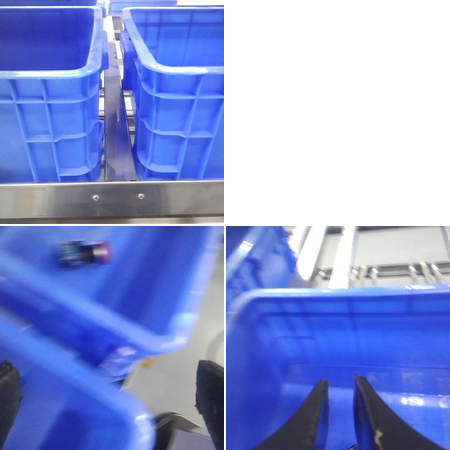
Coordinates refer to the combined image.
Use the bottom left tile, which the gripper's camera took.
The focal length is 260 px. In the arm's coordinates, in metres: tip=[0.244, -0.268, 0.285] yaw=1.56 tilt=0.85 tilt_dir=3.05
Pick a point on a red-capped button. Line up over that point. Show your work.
Red-capped button: pixel (85, 253)
Where the gripper would land: (78, 437)
Offset right in the image ≈ -0.010 m (measured parallel to the ground, though from here the point appears right of the landing spot)
Offset up in the image ≈ 0.251 m
Image right, in the arm's axes = (cos(yaw), sin(yaw)) = (cos(1.56), sin(1.56)) = (0.011, 1.000)
Image up, in the arm's axes = (-sin(yaw), cos(yaw)) = (-1.000, 0.011)
Move = offset right × image right + offset up × image up = -0.010 × (0.011, 1.000) + 0.251 × (-1.000, 0.011) = (-0.251, -0.007) m
New position = tip + move = (0.244, -0.268) + (-0.251, -0.007) = (-0.007, -0.275) m
Distance to move = √((-0.251)² + (-0.007)²) = 0.251 m
Lined up before the move (within 0.02 m)? 0.251 ≥ 0.02, so no
